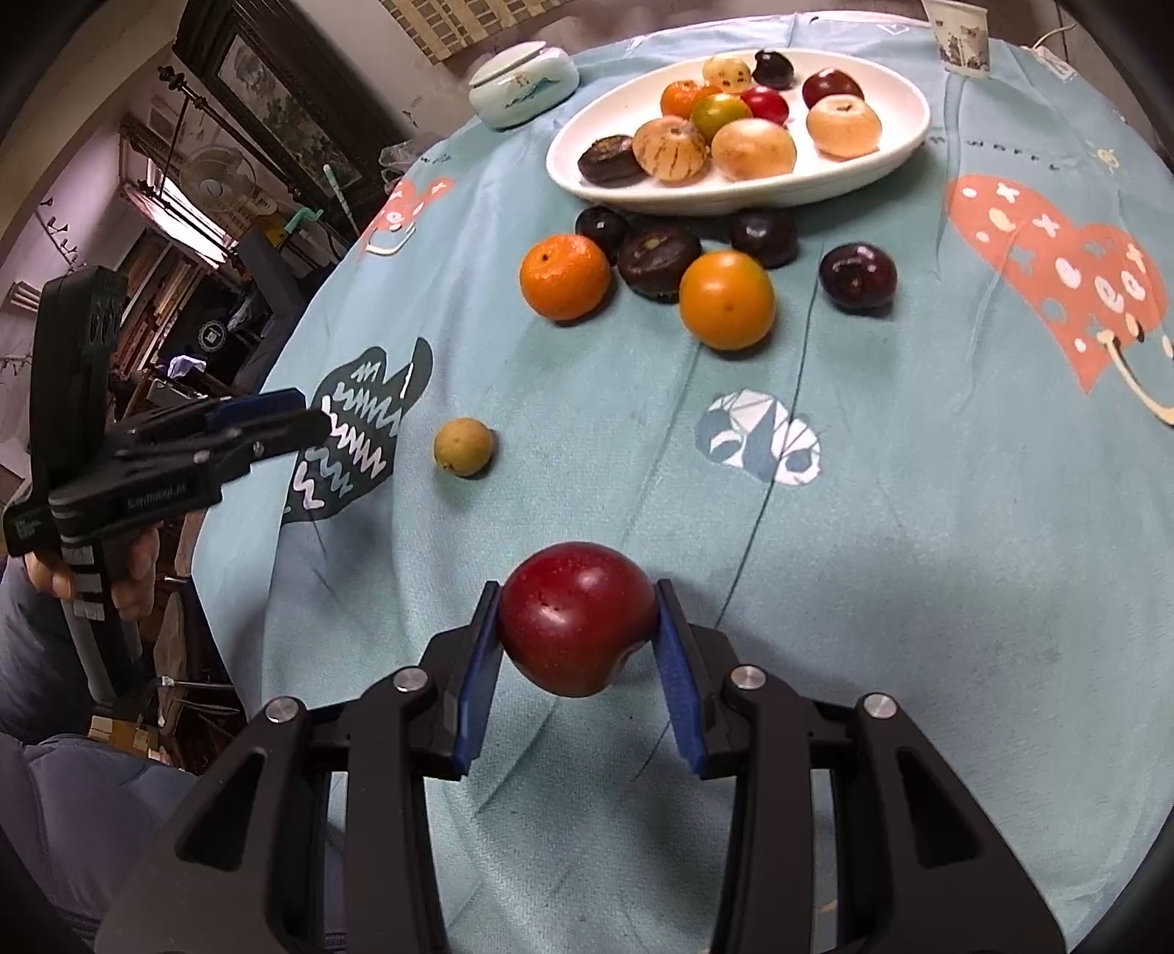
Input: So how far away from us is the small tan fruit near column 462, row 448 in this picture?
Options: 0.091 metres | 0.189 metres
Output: 0.189 metres
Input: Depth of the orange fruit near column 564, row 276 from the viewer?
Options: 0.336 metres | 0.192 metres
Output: 0.192 metres
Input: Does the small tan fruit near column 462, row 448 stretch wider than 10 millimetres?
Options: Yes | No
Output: Yes
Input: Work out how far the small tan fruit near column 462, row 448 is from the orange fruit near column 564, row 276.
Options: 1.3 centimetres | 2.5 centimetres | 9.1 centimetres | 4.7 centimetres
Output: 9.1 centimetres
